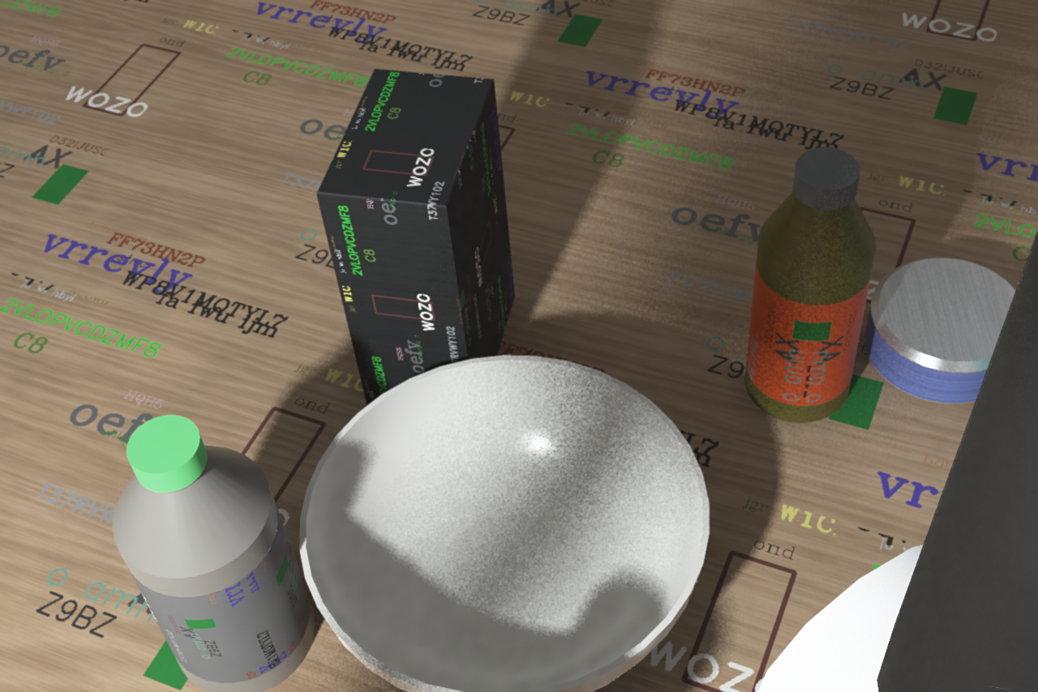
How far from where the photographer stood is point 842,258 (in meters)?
0.65

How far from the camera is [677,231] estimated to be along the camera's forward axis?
0.84m

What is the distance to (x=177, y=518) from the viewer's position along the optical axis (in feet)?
1.83

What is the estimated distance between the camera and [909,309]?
73.6 cm

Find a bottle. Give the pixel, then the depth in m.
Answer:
[212, 559], 0.565 m

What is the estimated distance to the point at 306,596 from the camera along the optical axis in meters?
0.66

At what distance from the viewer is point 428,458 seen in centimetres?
70.4

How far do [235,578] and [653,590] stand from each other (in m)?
0.20

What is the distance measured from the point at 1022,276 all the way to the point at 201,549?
1.198 ft

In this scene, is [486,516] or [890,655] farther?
[486,516]

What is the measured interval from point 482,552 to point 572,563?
0.05 meters

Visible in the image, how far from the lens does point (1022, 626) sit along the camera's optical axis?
1.156 ft

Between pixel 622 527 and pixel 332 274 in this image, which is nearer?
pixel 622 527

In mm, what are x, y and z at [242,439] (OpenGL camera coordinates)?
(-154, -52, -750)

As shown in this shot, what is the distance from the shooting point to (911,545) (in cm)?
67.8

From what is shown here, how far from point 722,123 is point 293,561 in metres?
0.44

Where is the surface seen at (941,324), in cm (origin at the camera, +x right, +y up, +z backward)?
(22.9, 1.2, -72.7)

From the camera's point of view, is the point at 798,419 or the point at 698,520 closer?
the point at 698,520
